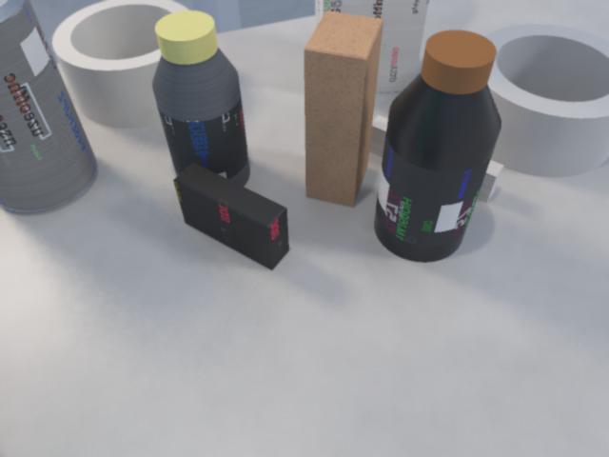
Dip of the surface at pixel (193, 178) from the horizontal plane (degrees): 0
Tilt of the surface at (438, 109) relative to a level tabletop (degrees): 60
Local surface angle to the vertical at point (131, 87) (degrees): 0
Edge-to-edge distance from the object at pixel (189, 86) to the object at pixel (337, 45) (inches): 1.6
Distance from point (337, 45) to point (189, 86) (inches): 3.1
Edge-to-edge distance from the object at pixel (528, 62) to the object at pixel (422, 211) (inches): 2.1
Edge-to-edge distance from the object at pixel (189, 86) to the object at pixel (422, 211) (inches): 3.4
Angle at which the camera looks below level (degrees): 50
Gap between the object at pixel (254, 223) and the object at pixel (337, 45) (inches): 1.6
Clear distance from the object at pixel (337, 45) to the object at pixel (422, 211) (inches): 0.6
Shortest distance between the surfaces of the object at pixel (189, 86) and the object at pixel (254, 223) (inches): 0.2
